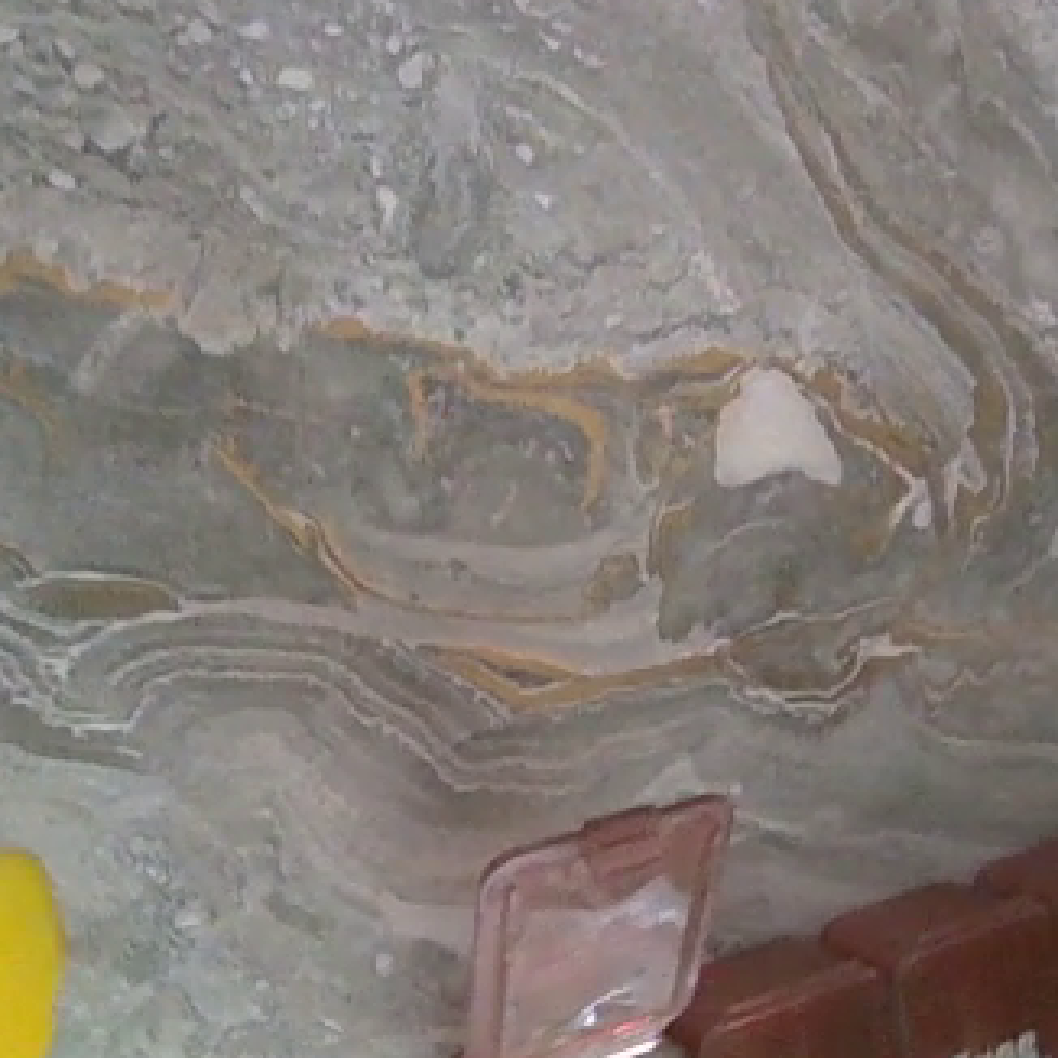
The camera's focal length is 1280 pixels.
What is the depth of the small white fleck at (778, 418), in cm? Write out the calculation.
Real size ≈ 1.5 cm
Opposite edges: (778, 371), (778, 472)
Apparent size = 472 - 371 = 101 px
Distance = focal length * real size / apparent size = 1280 * 1.5 / 101 = 19.0 cm
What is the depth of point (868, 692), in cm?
19.4
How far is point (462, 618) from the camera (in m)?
0.167
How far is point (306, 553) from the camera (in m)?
0.159
